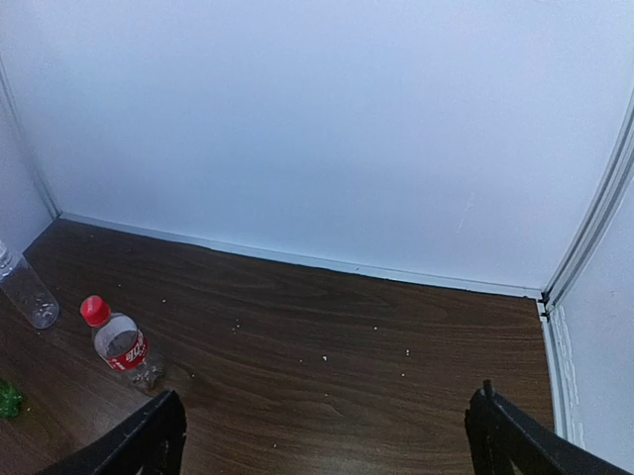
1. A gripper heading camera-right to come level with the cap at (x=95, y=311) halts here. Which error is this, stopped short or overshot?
overshot
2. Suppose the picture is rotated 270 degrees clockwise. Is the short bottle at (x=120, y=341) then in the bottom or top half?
bottom
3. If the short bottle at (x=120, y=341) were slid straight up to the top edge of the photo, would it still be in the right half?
no
